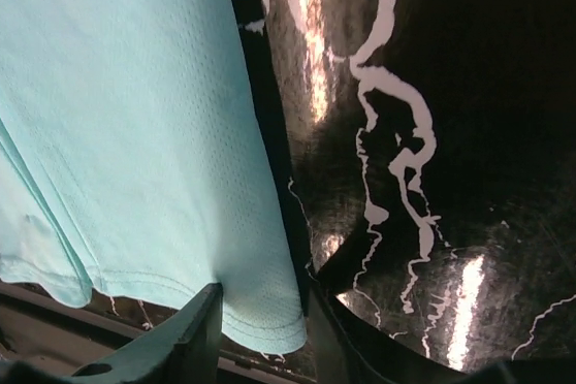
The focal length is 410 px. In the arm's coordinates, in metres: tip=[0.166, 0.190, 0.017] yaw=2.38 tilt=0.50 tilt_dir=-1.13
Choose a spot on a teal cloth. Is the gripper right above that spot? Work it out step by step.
Teal cloth: pixel (101, 159)
Going straight down, the gripper lands at: (264, 293)
Error right in the picture ≈ -0.070 m
Error up in the picture ≈ 0.038 m
Picture right, in the arm's axes = (cos(yaw), sin(yaw)) = (cos(2.38), sin(2.38)) = (-0.724, 0.690)
Picture up, in the arm's axes = (-sin(yaw), cos(yaw)) = (-0.690, -0.724)
Move = error right × picture right + error up × picture up = -0.070 × (-0.724, 0.690) + 0.038 × (-0.690, -0.724) = (0.024, -0.076) m
Goal = tip + move = (0.166, 0.190) + (0.024, -0.076) = (0.190, 0.114) m
Length of the move = √(0.024² + (-0.076)²) = 0.080 m
Lined up (within 0.02 m)? 0.080 ≥ 0.02, so no
